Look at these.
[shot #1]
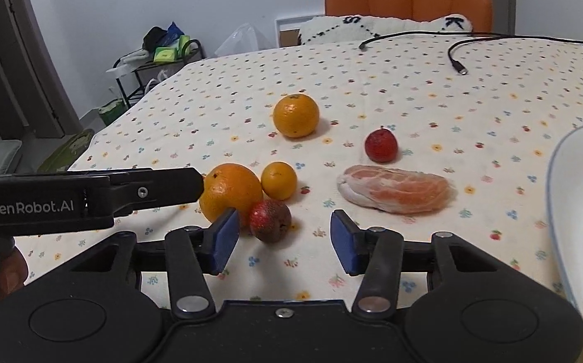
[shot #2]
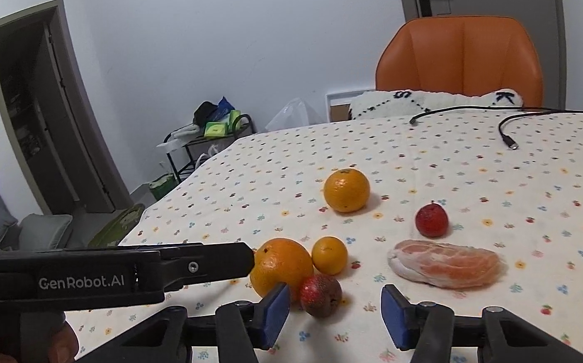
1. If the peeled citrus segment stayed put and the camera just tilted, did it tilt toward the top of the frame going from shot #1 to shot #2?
yes
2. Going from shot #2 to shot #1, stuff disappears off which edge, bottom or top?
top
